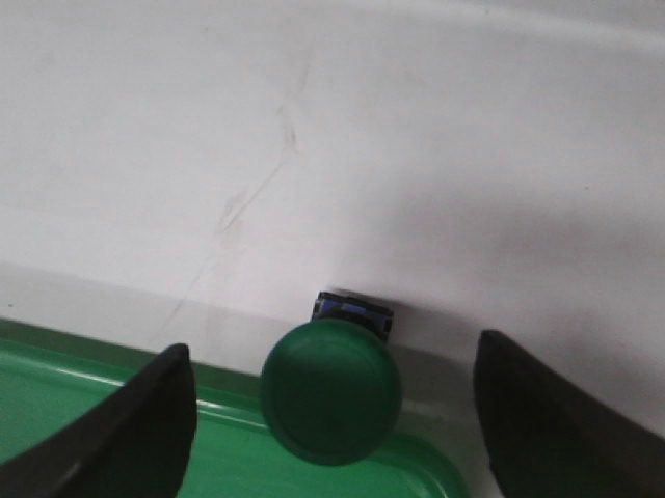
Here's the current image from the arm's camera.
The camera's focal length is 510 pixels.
**Checking: how far is point 616,172 from my camera right now (centimetres)? Leave out the unit.**
20.9

**Checking: how far is point 177,28 from my camera right now (centimetres)? Leave out the unit.**
22.6

**Checking: how far is point 639,228 from my camera right now (centimetres)? Leave out the unit.**
20.8

**Checking: how far is point 263,358 from my camera right now (centimetres)? Leave out the unit.**
21.6

**Checking: how far is point 229,164 from my camera right now (centimetres)? Leave out the unit.**
22.2

**Checking: how far is point 375,304 from my camera right now (centimetres)? Leave out the unit.**
19.9

**Point 530,399 — depth (centimetres)? Leave out the unit.**
8.7

**How far is point 375,304 located from point 177,28 (centimetres)? Leave out the unit.**
14.7

